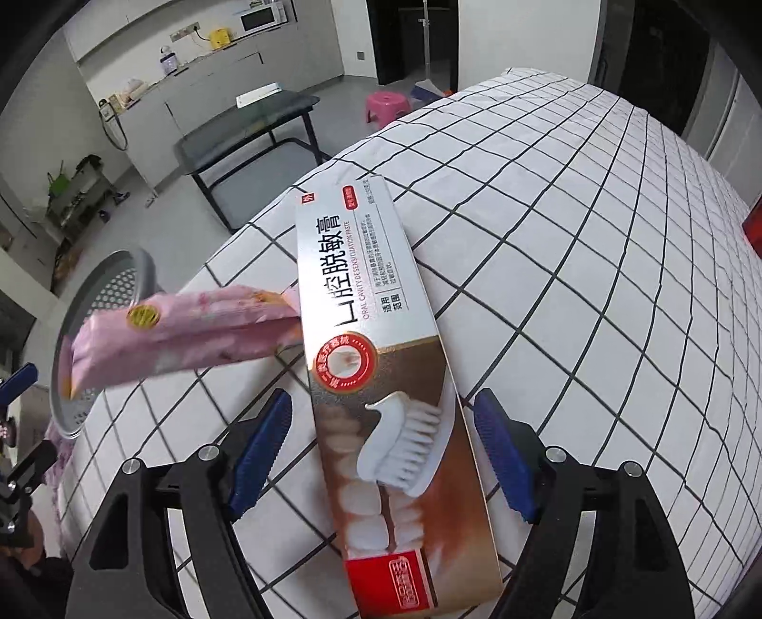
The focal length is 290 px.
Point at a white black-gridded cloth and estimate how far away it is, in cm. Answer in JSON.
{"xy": [591, 276], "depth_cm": 15.1}
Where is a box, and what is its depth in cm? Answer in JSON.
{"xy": [406, 495], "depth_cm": 8.6}
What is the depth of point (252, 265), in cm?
17.8
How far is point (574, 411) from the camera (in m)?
0.120
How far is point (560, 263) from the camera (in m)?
0.158
